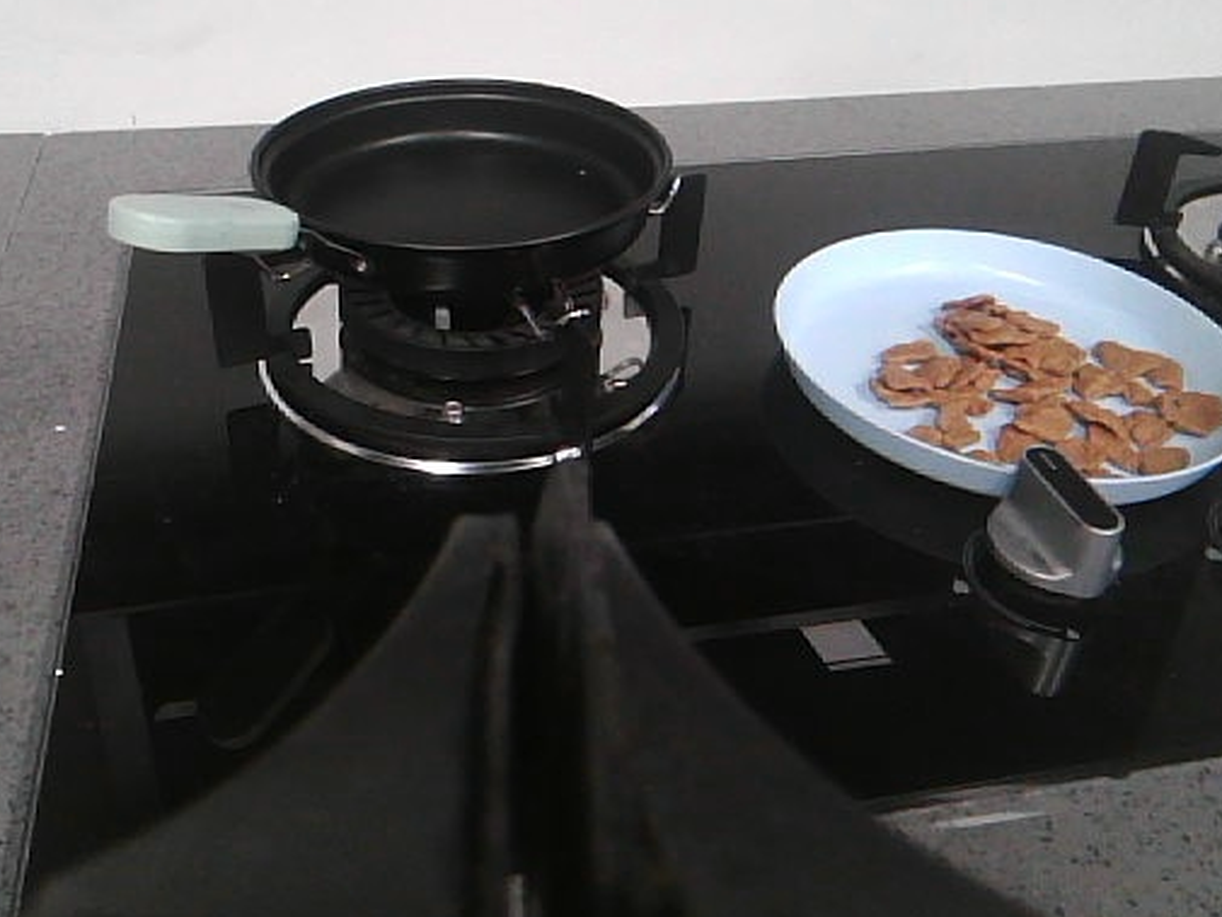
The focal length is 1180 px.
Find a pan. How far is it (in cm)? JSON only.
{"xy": [427, 187], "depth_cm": 50.6}
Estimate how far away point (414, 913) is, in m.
0.056
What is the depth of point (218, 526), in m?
0.408
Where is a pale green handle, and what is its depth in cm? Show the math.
Position in the image: (180, 223)
Opposite edges: (107, 220), (298, 225)
Span in pixels = √((298 − 107)² + (225 − 220)²) = 191 px
Real span ≈ 6.0 cm
Distance = focal length × real span / span in pixels = 1180 × 6.0 / 191 = 37.1 cm
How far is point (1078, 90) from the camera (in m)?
0.804
